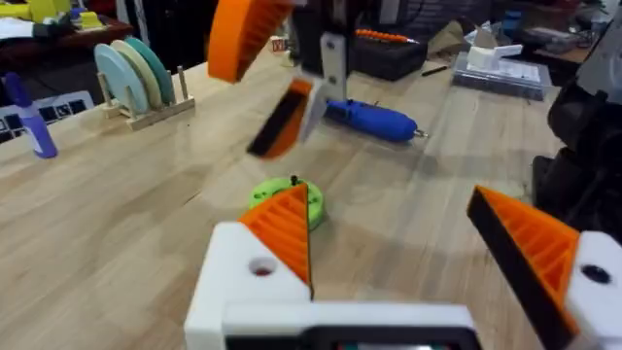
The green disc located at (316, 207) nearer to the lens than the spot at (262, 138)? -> No.
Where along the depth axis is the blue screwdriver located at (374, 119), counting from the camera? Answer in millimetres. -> 563 mm.
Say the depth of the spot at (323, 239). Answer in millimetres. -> 392 mm.
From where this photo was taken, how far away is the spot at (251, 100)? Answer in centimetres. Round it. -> 67 cm.
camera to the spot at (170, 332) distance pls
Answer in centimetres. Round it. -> 30 cm.
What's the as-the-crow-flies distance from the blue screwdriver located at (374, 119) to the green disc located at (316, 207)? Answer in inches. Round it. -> 9 in.
